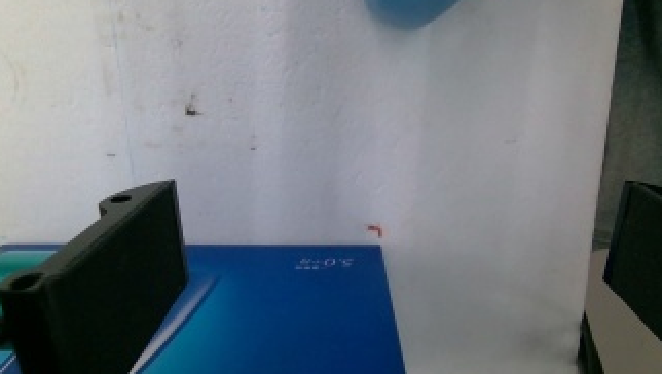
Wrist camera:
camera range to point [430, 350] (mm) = 305
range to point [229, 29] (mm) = 260
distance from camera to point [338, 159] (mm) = 276
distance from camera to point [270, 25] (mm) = 259
